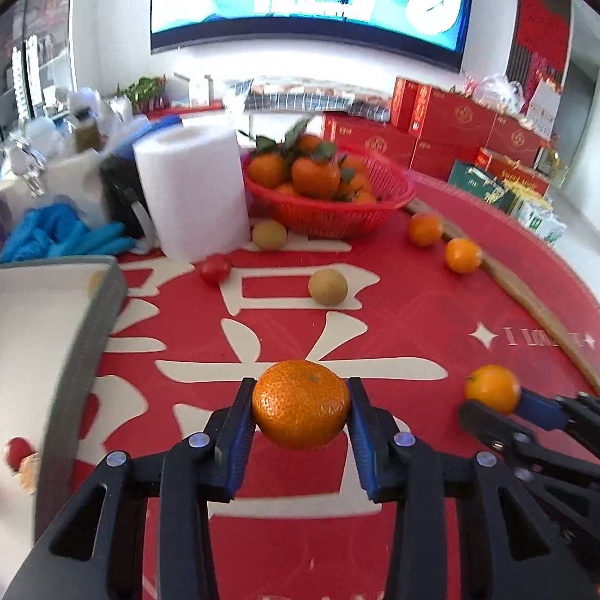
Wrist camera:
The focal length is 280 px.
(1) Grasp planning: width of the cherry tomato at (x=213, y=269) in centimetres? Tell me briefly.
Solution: Approximately 2.5 cm.
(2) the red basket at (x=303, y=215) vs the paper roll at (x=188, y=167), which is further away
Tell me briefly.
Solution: The red basket, by depth.
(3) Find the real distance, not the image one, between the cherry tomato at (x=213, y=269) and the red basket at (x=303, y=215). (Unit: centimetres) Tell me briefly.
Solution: About 8.2 cm.
